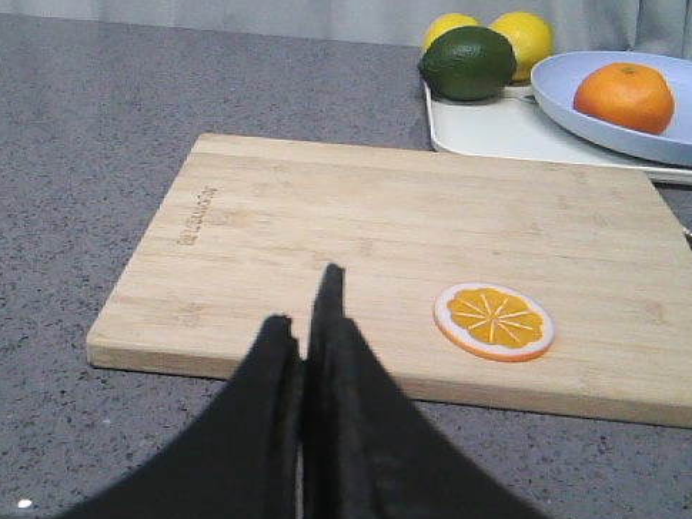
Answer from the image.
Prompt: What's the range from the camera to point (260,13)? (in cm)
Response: Depth: 78.0 centimetres.

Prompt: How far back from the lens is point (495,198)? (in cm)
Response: About 46.5 centimetres.

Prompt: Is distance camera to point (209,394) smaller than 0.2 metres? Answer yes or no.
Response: No

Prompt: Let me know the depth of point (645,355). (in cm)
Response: About 34.7 centimetres from the camera.

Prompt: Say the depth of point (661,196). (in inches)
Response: 20.6 inches, roughly.

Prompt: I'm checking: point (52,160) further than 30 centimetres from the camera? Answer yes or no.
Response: Yes

